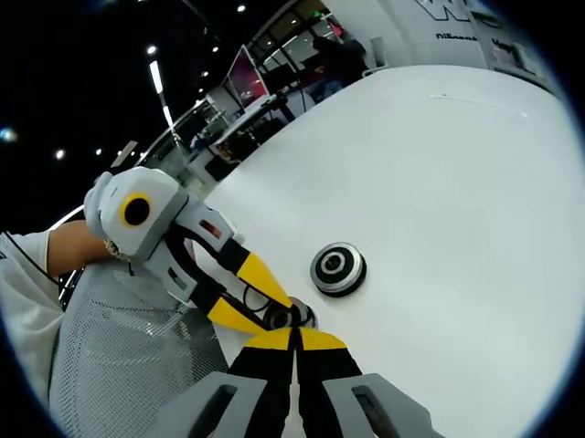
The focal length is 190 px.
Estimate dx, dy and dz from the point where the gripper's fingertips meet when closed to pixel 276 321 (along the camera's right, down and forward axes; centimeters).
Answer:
(-1.8, 0.7, 1.0)

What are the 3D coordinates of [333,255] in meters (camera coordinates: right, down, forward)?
(0.029, 0.018, 0.146)

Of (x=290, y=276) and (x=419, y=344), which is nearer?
(x=419, y=344)

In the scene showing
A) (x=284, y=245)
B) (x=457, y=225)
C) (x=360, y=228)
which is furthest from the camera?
(x=284, y=245)

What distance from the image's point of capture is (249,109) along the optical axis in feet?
2.32

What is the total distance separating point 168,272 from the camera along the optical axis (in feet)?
0.45

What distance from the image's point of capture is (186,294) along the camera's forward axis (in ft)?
0.43

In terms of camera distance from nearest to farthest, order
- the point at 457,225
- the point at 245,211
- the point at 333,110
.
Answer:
the point at 457,225 → the point at 245,211 → the point at 333,110

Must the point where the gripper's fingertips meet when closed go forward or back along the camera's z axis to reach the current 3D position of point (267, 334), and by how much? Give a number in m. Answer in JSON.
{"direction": "back", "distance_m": 0.036}

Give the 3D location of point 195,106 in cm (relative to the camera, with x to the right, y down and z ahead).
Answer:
(-237.4, -298.1, 342.8)

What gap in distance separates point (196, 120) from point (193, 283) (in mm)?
3611

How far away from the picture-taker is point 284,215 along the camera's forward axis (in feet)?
0.82

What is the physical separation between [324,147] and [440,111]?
0.775 ft

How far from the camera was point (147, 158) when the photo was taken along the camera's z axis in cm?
349.6

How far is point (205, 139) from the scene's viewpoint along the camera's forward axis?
290.6 cm

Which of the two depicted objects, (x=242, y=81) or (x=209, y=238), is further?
(x=242, y=81)

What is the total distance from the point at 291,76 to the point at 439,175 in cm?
263.8

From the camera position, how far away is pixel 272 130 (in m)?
2.25

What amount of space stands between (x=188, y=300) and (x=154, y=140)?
518.6 centimetres

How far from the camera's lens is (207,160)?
10.031 ft

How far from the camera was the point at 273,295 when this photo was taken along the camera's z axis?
0.13 meters

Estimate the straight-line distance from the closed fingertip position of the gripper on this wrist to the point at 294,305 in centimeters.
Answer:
1.3

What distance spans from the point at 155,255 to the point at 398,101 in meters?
0.50

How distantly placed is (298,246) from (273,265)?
34 millimetres

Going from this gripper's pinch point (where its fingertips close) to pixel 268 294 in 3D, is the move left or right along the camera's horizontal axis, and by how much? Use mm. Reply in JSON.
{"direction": "left", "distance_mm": 23}

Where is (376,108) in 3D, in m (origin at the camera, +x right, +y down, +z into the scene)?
(0.180, -0.275, 0.338)

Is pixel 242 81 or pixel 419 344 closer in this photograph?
pixel 419 344
